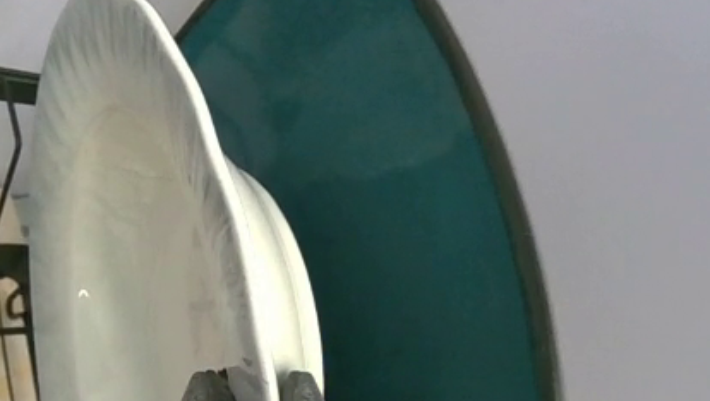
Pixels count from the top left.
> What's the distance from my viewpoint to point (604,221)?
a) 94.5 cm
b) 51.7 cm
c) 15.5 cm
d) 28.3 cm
d)
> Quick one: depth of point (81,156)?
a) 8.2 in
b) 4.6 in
a)
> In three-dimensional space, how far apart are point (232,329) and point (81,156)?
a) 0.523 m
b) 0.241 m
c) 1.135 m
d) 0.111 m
d)
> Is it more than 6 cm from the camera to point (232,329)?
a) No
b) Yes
b)
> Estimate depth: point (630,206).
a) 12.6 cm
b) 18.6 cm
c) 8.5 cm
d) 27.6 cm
d)
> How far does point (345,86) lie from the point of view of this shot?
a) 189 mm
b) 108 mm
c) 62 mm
a)
